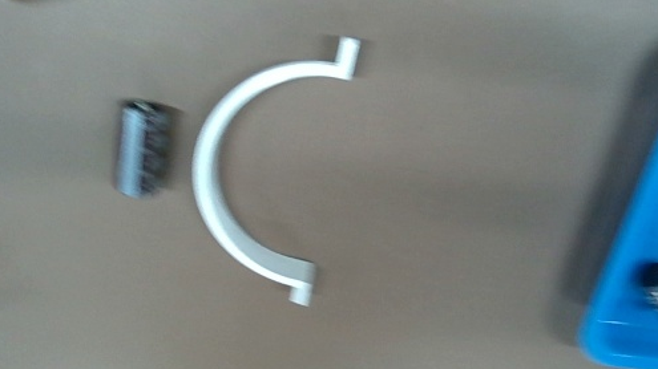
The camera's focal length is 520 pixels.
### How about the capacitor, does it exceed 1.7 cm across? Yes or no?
Yes.

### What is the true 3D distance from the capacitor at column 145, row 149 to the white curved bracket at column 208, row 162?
Approximately 4.1 cm.

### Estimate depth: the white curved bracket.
Approximately 35.5 cm.

